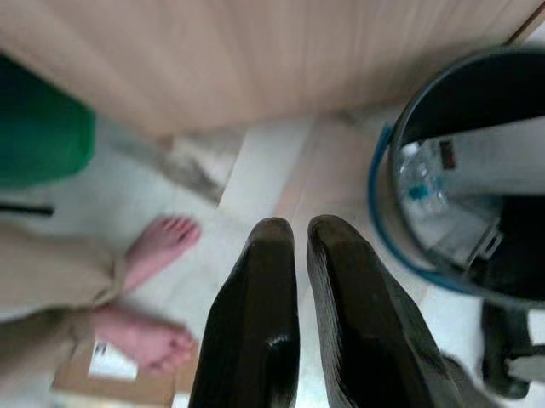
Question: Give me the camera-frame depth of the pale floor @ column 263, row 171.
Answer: Approximately 0.69 m.

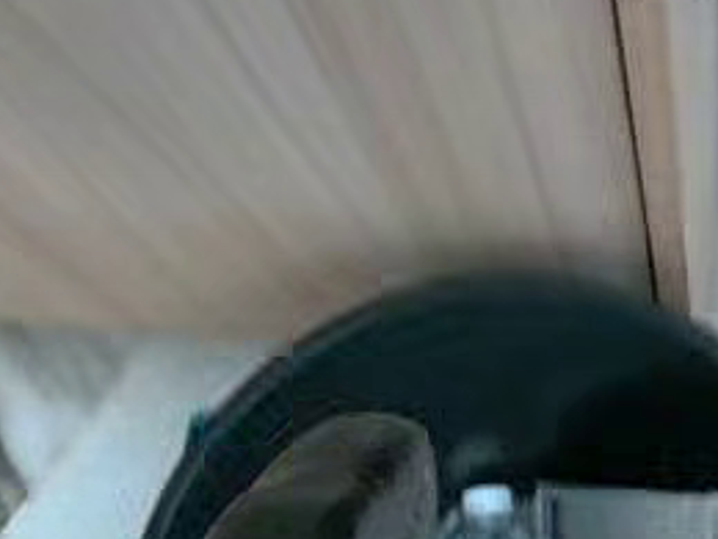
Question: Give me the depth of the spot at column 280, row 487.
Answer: Approximately 0.08 m.

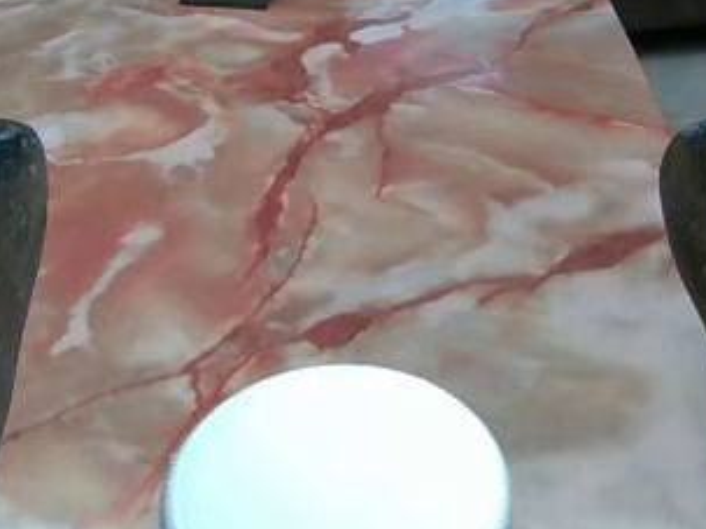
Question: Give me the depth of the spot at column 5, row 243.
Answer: Approximately 0.09 m.

